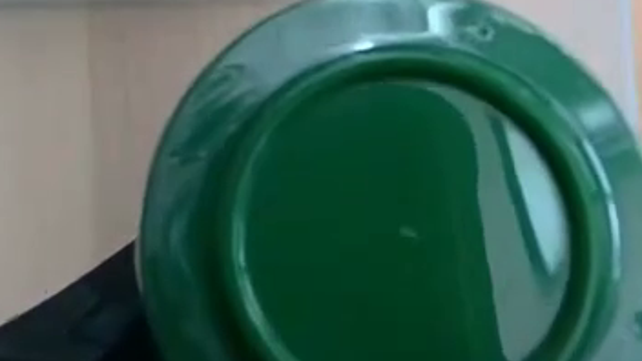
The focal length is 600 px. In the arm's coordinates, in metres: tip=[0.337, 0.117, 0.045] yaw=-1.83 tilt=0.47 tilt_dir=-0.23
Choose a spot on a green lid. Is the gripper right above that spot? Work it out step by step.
Green lid: pixel (400, 206)
Where the gripper would land: (337, 223)
Offset right in the picture ~ 0.002 m
Offset up in the picture ~ 0.005 m
Picture right, in the arm's axes = (cos(yaw), sin(yaw)) = (cos(-1.83), sin(-1.83)) = (-0.256, -0.967)
Picture up, in the arm's axes = (-sin(yaw), cos(yaw)) = (0.967, -0.256)
Move = offset right * picture right + offset up * picture up = 0.002 * (-0.256, -0.967) + 0.005 * (0.967, -0.256) = (0.004, -0.003) m
Target = tip + move = (0.337, 0.117) + (0.004, -0.003) = (0.341, 0.114) m
Length of the move = sqrt(0.004**2 + (-0.003)**2) = 0.005 m
Lined up (within 0.02 m)? 0.005 < 0.02, so yes
